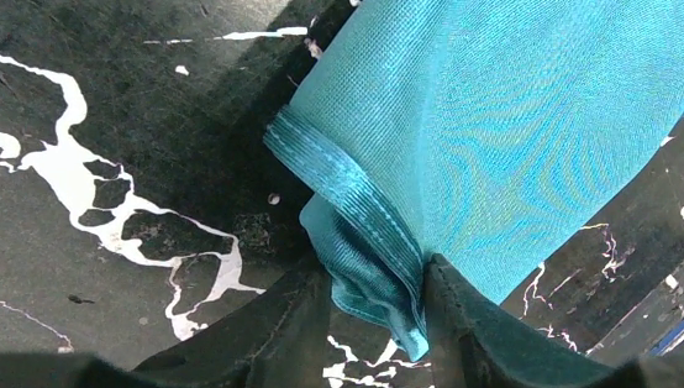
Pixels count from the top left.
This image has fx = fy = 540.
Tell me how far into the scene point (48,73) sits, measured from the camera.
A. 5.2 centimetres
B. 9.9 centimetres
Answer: B. 9.9 centimetres
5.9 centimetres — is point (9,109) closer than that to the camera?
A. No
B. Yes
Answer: A. No
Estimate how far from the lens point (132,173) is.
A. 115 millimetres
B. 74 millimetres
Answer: A. 115 millimetres
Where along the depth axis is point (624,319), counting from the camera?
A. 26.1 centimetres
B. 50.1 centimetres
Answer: A. 26.1 centimetres
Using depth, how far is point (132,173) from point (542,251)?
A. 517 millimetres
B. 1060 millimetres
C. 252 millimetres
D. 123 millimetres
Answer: D. 123 millimetres
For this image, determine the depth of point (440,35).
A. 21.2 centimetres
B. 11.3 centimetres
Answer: B. 11.3 centimetres
